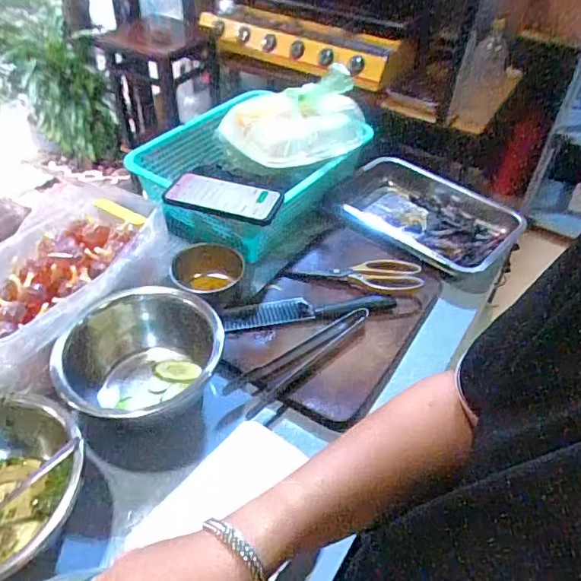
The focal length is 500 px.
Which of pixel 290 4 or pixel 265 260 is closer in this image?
pixel 265 260

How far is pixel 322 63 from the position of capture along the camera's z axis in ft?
5.878

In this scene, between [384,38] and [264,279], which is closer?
[264,279]

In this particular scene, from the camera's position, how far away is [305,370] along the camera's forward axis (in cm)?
65.8

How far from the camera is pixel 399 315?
740 millimetres

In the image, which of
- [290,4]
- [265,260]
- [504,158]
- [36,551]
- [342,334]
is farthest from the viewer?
[504,158]

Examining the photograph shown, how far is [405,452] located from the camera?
0.370 m

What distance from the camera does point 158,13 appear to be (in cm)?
169.4

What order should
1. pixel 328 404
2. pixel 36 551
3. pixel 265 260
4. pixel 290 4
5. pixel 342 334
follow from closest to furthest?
pixel 36 551 → pixel 328 404 → pixel 342 334 → pixel 265 260 → pixel 290 4

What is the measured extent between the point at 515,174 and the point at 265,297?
1.871 m

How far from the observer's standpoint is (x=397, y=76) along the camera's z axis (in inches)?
71.72

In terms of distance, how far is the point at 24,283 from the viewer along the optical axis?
0.654 meters

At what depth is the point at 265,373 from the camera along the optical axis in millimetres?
649

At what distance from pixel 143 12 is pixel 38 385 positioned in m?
1.621

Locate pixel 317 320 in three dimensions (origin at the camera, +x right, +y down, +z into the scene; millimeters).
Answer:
(38, 42, 713)

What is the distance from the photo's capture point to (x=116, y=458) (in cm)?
57.5

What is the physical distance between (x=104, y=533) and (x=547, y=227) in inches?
94.24

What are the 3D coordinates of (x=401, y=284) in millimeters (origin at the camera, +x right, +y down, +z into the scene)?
(166, -9, 758)

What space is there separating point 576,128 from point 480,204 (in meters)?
1.717

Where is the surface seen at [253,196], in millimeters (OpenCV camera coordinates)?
(-55, -141, 757)

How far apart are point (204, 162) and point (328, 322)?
41.1cm

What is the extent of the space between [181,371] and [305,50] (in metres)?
1.383

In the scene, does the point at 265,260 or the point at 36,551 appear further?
the point at 265,260
